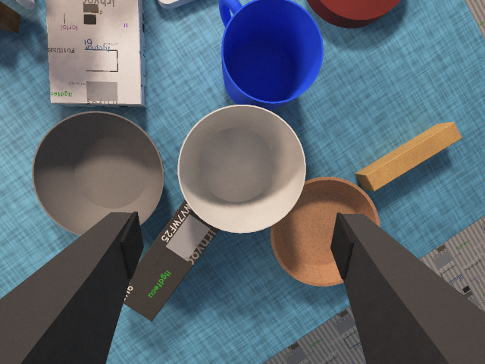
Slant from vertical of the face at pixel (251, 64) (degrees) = 90
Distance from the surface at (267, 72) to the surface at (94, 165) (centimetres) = 21
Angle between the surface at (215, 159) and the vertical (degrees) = 90
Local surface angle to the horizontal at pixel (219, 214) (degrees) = 83
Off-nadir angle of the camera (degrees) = 7
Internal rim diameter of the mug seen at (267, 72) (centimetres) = 8
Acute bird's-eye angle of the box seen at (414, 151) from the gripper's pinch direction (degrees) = 31
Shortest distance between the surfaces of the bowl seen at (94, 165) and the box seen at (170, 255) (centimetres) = 2
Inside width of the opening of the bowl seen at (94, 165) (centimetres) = 12
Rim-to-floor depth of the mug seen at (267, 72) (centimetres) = 9
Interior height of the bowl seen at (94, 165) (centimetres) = 4
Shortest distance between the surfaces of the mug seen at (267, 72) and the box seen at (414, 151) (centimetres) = 12
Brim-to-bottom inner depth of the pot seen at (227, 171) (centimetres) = 9
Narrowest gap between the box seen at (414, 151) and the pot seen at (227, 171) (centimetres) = 9
